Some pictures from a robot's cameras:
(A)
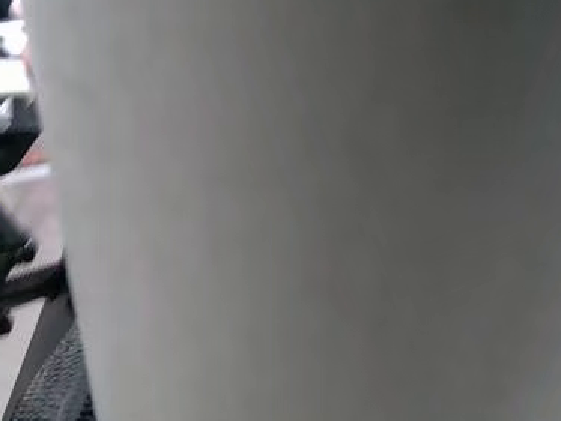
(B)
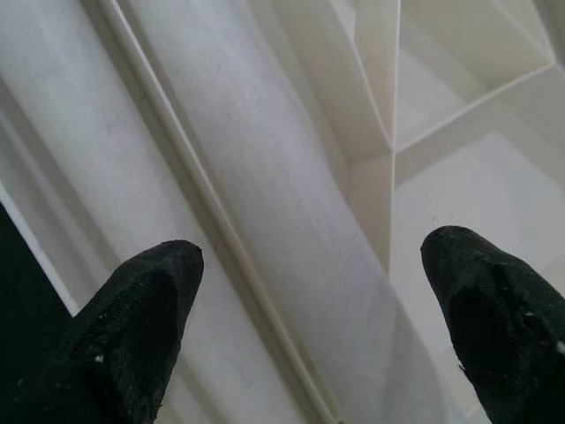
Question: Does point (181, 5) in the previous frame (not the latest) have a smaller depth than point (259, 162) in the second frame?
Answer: Yes

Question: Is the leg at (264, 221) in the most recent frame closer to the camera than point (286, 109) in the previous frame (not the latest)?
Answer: No

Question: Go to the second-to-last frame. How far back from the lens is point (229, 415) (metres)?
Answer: 0.06 m

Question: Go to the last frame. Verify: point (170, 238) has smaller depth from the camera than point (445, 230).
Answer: No

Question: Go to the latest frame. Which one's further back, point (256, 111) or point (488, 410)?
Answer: Point (256, 111)

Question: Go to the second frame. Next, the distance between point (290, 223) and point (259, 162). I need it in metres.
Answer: 0.02 m

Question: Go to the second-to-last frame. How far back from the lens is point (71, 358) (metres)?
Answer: 0.07 m

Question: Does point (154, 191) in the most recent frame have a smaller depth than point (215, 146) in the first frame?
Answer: No

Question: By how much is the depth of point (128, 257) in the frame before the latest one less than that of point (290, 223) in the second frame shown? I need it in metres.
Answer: 0.06 m

